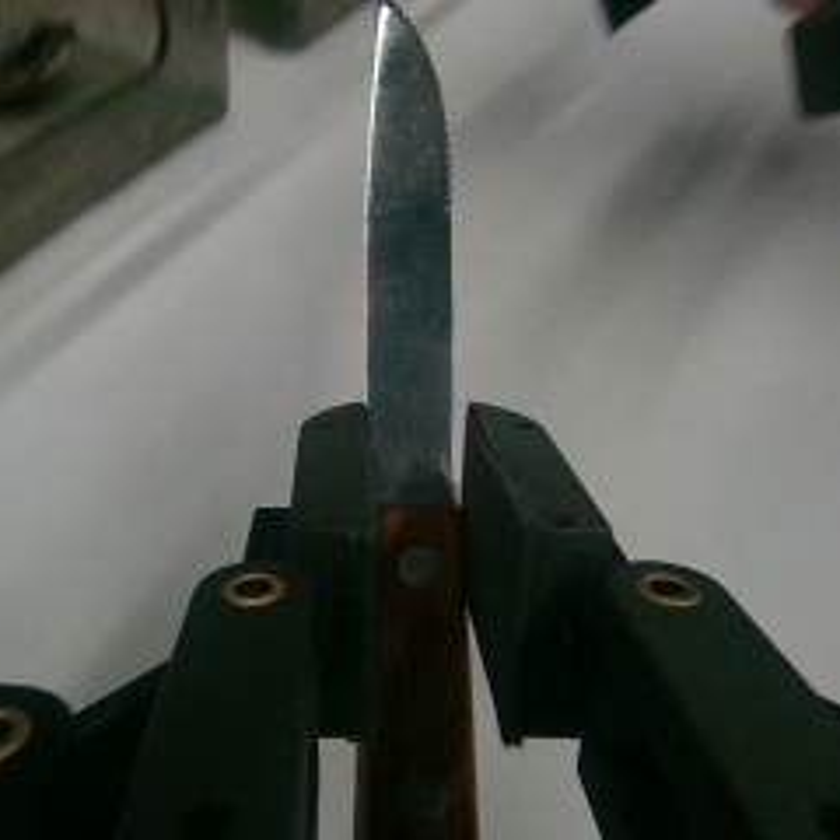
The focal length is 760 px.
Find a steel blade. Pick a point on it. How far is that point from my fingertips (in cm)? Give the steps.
Where the fingertips would meet: at (411, 471), depth ~ 11.4 cm
Steel blade: at (411, 376), depth ~ 9.8 cm
Forward = object depth - fingertip depth = 9.8 - 11.4 = -1.6 cm
Right of the fingertips ~ -0.1 cm
Down from the fingertips ~ -1.3 cm
Distance = sqrt(forward**2 + right**2 + down**2) = sqrt((-1.6)**2 + (-0.1)**2 + (-1.3)**2) = 2.1 cm
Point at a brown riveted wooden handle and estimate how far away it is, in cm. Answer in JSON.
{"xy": [414, 761], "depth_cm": 7.6}
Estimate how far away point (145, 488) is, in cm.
17.5
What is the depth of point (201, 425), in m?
0.19
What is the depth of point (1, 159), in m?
0.19
